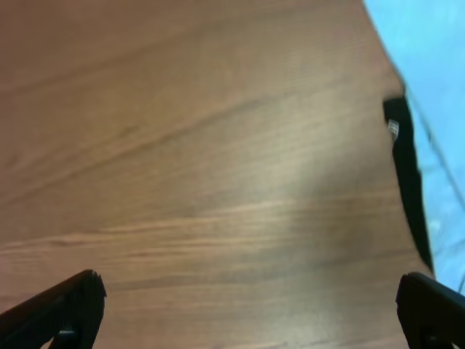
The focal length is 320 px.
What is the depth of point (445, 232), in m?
0.31
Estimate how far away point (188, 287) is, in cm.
38.2
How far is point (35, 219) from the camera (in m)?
0.43
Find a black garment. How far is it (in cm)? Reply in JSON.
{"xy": [398, 117], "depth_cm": 31.4}
